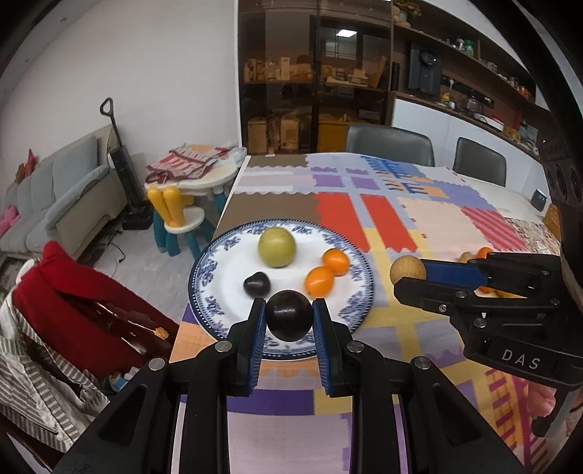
Estimate depth: the small dark fruit at column 257, row 283. A rough figure will do. 0.23 m.
What distance is there between the spot at column 420, row 248 and the small dark fruit at column 257, row 283? A rough figure will do. 0.26 m.
Give the depth of the dark plum at column 289, row 315 relative to the camera. A rough figure will do. 0.11 m.
Length of the straight line joining the green fruit at column 276, row 246 and the tan round fruit at column 405, row 269? A rough figure will do. 0.16 m.
Which one is closer to the lens, the blue-patterned plate at column 204, row 269 or the tan round fruit at column 405, row 269, in this image? The tan round fruit.
What's the 3D distance the blue-patterned plate at column 204, row 269 to the dark plum at column 289, row 315? A rough figure will do. 0.18 m.
Distance of the spot at column 349, row 246 relative to the spot at column 420, row 81? A rough figure will do. 1.58 m.
